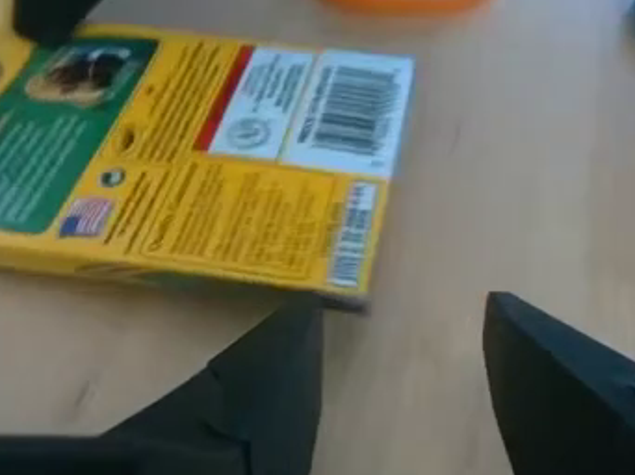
Question: how far do I still have to push forward to be even with the box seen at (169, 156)
Answer: 3.2 centimeters.

Question: Alignment to the box, two components please: lateral and vertical.
Answer: 4.9 centimeters left / 2.2 centimeters up.

